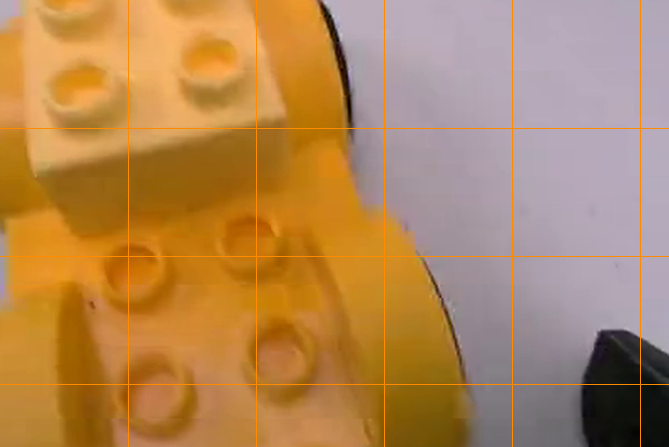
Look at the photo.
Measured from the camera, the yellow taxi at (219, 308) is nine centimetres away.
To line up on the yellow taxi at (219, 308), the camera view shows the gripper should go up.
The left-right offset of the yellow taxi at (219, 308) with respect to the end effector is one centimetre left.
